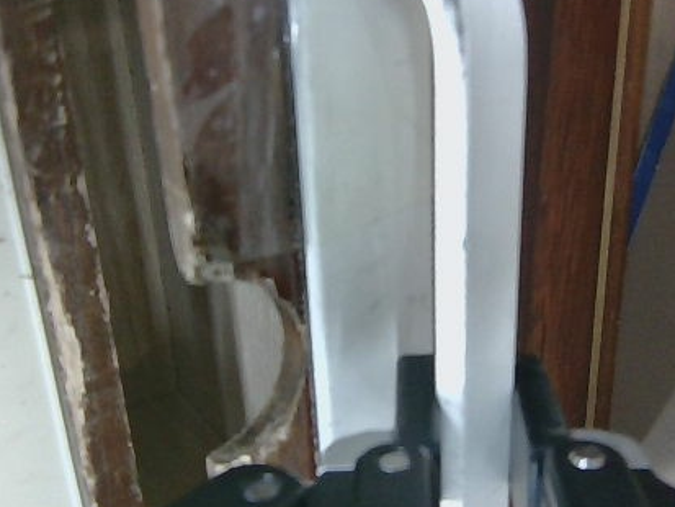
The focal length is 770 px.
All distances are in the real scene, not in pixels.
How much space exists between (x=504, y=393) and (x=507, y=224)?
3.2 cm

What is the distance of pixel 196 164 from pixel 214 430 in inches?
3.26

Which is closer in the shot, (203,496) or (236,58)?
(203,496)

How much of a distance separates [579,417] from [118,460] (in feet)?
0.623

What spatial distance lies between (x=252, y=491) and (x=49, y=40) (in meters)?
0.096

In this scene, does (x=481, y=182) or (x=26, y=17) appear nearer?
(x=481, y=182)

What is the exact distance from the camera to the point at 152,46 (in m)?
0.136

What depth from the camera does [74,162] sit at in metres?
0.161

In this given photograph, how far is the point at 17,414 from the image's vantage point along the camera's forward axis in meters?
0.181

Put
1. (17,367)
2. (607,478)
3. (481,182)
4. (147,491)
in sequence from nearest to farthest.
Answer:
(607,478)
(481,182)
(17,367)
(147,491)

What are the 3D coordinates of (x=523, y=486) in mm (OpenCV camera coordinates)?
(33, 42, 137)

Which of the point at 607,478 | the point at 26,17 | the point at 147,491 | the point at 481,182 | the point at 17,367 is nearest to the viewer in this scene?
the point at 607,478

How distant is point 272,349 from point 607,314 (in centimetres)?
16.5

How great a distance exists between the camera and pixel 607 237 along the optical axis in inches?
10.84

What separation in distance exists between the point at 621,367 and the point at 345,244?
19.8 cm

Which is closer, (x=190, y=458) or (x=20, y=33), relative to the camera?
(x=20, y=33)

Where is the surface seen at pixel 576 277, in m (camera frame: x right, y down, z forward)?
(0.087, 0.009, 0.273)

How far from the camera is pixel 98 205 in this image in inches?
6.59

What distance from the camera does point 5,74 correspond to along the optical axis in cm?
15.0

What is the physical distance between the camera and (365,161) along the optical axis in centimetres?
14.6

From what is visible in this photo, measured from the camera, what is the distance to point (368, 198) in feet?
0.487

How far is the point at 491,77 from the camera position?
0.119 m

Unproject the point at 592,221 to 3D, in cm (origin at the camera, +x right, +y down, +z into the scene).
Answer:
(9.2, -1.1, 26.8)
